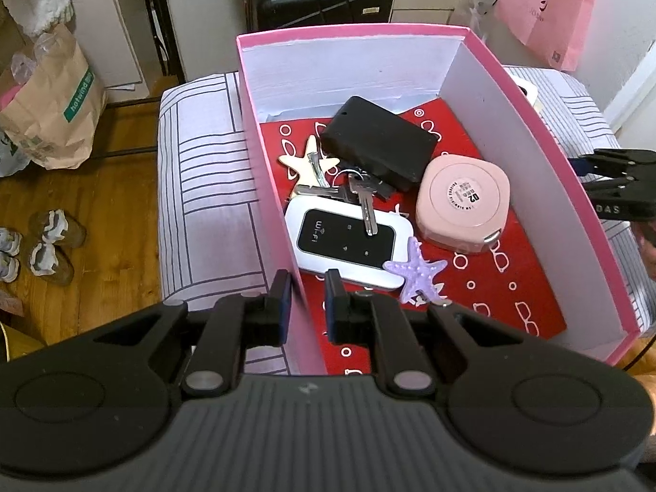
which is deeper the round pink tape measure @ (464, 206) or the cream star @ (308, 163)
That's the cream star.
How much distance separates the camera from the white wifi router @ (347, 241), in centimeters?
Roughly 25.6cm.
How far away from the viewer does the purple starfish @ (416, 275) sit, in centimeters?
The purple starfish @ (416, 275) sits about 24.2cm away.
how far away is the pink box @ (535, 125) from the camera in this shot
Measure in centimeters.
22.5cm or so.
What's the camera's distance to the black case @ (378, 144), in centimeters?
That's 28.8cm.
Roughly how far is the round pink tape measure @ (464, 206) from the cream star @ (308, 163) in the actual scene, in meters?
~0.126m
